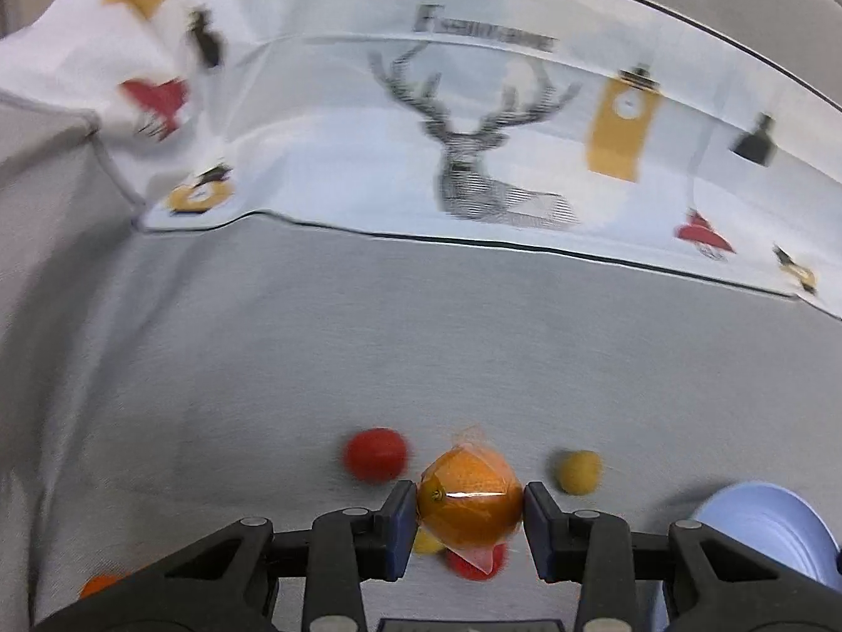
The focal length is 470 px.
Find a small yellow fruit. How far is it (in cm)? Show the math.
Location: (581, 471)
Edge pixels: (580, 451), (580, 495)
Apparent span = 495 - 451 = 44 px
Physical span ≈ 2.6 cm
Depth = focal length × physical span / apparent span = 470 × 2.6 / 44 = 27.8 cm
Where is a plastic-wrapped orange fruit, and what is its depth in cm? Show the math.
Location: (470, 497)
Edge pixels: (434, 462), (507, 535)
Apparent span = √((507 - 434)² + (535 - 462)²) = 103 px
Physical span ≈ 3.2 cm
Depth = focal length × physical span / apparent span = 470 × 3.2 / 103 = 14.6 cm
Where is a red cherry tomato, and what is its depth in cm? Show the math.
Location: (376, 454)
Edge pixels: (343, 455), (407, 455)
Apparent span = 407 - 343 = 64 px
Physical span ≈ 3.3 cm
Depth = focal length × physical span / apparent span = 470 × 3.3 / 64 = 24.2 cm
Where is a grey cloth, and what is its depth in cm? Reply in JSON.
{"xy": [174, 386], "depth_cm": 23.9}
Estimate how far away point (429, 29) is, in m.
0.32
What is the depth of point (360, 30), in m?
0.31
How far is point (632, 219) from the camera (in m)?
0.42
